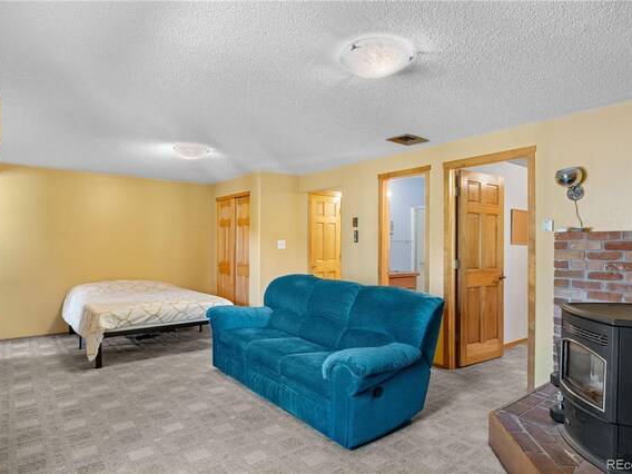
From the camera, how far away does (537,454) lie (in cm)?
207

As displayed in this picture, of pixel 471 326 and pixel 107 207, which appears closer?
pixel 471 326

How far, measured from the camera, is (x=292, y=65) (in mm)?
2380

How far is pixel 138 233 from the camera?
646 cm

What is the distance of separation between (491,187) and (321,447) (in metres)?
3.44

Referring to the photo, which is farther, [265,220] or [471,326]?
[265,220]

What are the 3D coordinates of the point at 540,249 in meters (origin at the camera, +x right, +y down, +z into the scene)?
(1.87, 0.11, 3.33)

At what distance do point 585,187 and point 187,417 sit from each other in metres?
3.47

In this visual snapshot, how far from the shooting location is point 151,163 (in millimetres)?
5283

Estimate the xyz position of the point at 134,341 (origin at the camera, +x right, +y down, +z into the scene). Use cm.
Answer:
(-239, 137, 535)

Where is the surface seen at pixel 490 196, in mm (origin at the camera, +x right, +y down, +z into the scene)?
(2002, -467, 4600)

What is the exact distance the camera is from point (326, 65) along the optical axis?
2.38m

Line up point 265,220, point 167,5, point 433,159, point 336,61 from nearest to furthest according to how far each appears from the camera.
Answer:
1. point 167,5
2. point 336,61
3. point 433,159
4. point 265,220

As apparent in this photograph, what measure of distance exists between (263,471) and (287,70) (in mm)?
2357

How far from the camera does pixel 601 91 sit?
268 cm

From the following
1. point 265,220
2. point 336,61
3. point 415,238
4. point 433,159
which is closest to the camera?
point 336,61

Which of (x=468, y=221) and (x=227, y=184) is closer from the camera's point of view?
(x=468, y=221)

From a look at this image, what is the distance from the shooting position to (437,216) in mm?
4213

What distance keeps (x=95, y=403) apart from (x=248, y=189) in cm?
358

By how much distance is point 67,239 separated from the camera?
231 inches

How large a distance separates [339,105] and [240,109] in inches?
30.7

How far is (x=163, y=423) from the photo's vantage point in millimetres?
2900

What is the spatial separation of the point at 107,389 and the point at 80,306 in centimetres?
153
